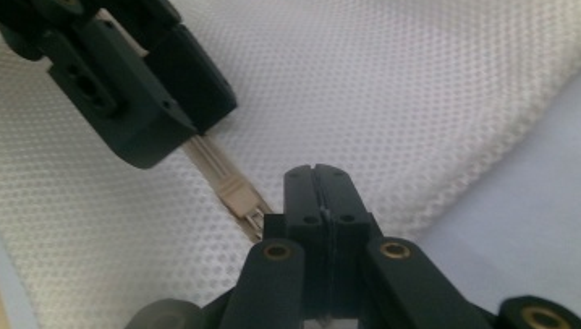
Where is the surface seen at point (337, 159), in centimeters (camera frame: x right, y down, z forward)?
(1.8, -0.2, 13.8)

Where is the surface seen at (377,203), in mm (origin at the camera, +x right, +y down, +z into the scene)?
(28, 13, 114)

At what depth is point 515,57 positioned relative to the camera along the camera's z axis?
15.2 centimetres

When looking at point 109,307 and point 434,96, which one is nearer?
point 109,307

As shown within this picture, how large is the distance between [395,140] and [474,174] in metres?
0.03

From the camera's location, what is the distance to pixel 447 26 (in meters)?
0.17

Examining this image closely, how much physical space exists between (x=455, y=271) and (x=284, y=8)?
0.563 ft

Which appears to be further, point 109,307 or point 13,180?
point 13,180

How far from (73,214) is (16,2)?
0.07 m

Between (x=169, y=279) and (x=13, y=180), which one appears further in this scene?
(x=13, y=180)

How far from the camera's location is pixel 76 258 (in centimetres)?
11.0

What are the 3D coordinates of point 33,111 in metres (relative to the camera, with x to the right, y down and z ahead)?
(-0.121, -0.025, 0.162)

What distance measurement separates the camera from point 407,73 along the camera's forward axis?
6.65 inches

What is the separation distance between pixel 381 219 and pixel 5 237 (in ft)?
0.42

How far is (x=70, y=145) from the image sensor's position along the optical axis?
0.15 m

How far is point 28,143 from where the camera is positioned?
0.497ft

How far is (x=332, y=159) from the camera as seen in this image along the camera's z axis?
139 mm

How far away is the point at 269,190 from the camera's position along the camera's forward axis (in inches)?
5.08

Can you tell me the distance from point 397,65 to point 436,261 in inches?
3.78

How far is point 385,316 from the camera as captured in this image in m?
0.06

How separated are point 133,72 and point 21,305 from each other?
4.39 inches
